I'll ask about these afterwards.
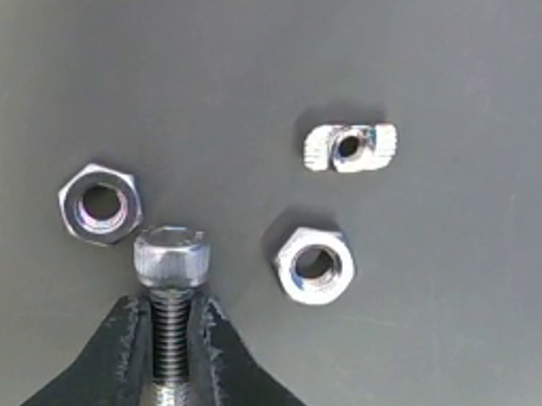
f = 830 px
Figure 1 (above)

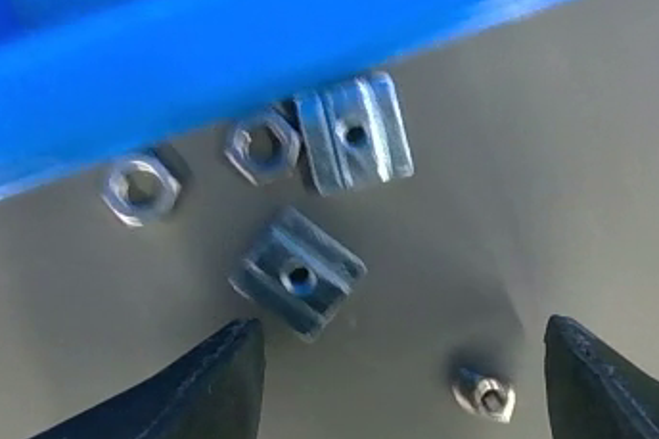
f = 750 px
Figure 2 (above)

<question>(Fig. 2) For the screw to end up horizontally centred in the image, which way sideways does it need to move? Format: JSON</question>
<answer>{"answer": "left"}</answer>
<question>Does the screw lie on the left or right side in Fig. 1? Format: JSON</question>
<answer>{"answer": "left"}</answer>
